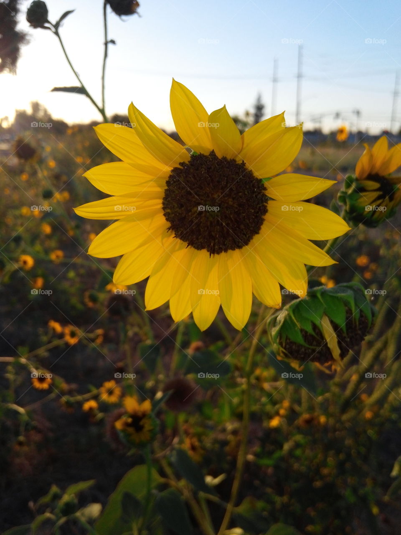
### Looking at this photo, what's the depth of the yellow sunflower petal at (123,207)? [inches]
approximately 6.0 inches

### Where along the depth axis is the surface at (265,287), counting from the camera? [inches]
approximately 6.0 inches

### The surface at (330,339) and the surface at (181,301): which one is nearer to the camera?
the surface at (330,339)

### How far is the surface at (250,192) from where the picture was taken? [inches]
approximately 5.7 inches

